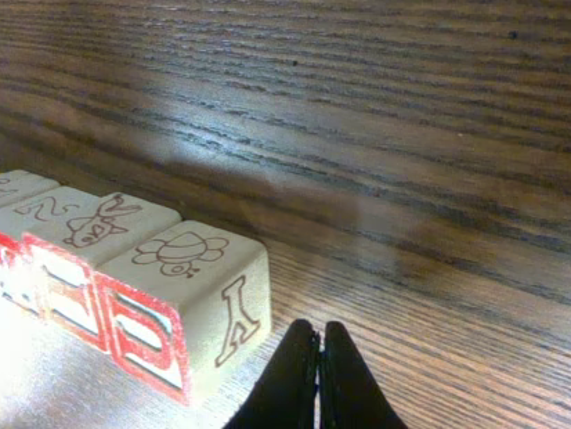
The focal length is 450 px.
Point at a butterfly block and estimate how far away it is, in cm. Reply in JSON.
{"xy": [183, 285], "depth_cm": 10.0}
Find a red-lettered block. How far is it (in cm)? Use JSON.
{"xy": [143, 323], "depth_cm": 10.2}
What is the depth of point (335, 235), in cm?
10.5
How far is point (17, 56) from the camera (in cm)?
15.1
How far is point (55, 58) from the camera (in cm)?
14.0
